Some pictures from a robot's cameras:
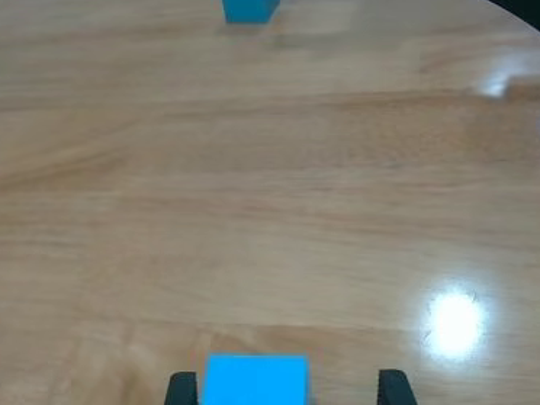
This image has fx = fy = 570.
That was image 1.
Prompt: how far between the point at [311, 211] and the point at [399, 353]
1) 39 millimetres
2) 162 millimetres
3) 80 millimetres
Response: 3

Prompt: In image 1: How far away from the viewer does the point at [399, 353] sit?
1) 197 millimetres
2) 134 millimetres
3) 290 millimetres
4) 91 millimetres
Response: 1

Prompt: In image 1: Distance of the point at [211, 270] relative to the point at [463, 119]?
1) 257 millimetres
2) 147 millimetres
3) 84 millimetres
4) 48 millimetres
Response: 2

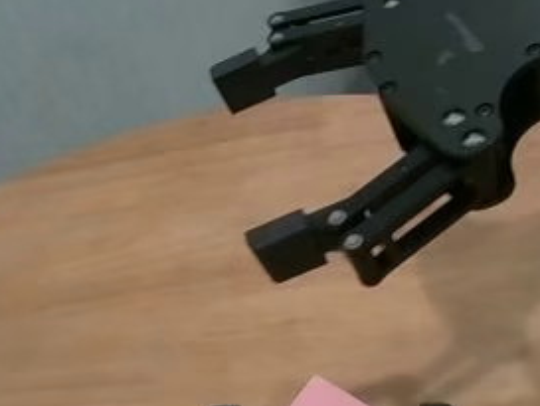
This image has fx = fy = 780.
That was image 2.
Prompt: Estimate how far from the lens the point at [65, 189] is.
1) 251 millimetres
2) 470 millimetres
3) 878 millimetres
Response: 2

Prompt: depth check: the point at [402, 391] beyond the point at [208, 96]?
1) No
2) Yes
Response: 1

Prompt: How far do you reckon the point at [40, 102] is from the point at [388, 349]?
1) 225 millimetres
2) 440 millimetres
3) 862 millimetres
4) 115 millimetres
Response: 2

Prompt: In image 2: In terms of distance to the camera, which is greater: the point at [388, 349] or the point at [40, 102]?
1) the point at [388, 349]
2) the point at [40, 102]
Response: 2

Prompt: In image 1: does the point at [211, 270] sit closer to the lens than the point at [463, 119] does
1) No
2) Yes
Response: 2

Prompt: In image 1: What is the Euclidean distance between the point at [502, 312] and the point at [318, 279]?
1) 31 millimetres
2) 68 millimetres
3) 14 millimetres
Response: 2

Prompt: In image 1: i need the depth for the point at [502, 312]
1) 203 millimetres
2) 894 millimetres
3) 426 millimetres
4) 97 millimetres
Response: 1

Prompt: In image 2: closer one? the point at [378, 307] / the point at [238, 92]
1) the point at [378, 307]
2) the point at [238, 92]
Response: 2

